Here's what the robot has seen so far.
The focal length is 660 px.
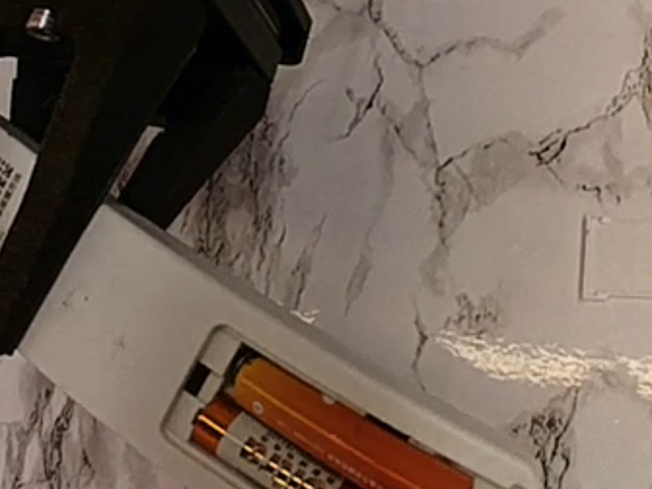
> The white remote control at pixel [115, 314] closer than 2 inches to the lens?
No.
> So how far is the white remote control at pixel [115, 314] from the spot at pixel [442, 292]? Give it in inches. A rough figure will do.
Around 5 inches.
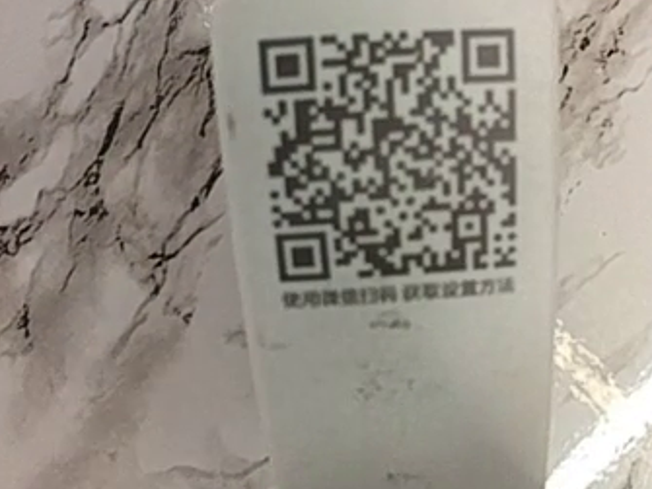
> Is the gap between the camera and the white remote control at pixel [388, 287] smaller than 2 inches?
No.
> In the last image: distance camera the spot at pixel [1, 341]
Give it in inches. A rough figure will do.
Around 6 inches.
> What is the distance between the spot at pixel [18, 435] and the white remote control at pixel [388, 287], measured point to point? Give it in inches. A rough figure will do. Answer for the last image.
Around 5 inches.
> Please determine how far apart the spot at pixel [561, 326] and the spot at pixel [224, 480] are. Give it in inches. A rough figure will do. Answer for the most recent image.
Around 3 inches.
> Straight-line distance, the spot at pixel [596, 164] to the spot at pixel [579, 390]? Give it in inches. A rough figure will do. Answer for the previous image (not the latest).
Around 3 inches.
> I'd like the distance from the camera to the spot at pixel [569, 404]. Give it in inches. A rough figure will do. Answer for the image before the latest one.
Around 7 inches.
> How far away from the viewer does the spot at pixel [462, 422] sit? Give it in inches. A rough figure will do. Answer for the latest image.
Around 3 inches.
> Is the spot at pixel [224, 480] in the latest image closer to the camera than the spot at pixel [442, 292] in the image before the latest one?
Yes.
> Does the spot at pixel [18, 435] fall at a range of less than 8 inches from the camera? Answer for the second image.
Yes.
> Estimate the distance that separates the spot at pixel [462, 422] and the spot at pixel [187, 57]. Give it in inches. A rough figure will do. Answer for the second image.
Around 4 inches.
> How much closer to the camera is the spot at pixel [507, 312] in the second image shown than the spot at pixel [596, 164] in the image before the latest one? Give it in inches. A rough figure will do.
5 inches.
